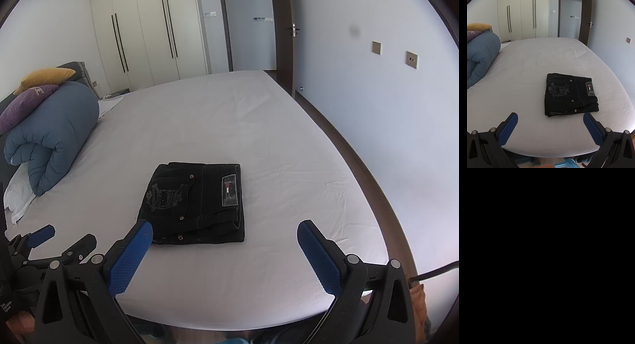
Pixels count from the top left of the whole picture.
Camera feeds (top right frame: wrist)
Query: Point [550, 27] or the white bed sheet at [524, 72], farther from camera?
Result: point [550, 27]
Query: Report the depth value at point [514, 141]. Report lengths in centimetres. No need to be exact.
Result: 24 centimetres
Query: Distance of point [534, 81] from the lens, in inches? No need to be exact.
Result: 20 inches
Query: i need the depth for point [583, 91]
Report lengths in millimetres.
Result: 376 millimetres
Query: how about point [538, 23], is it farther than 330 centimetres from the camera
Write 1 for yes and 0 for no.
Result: 0
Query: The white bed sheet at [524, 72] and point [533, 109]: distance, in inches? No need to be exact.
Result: 13 inches
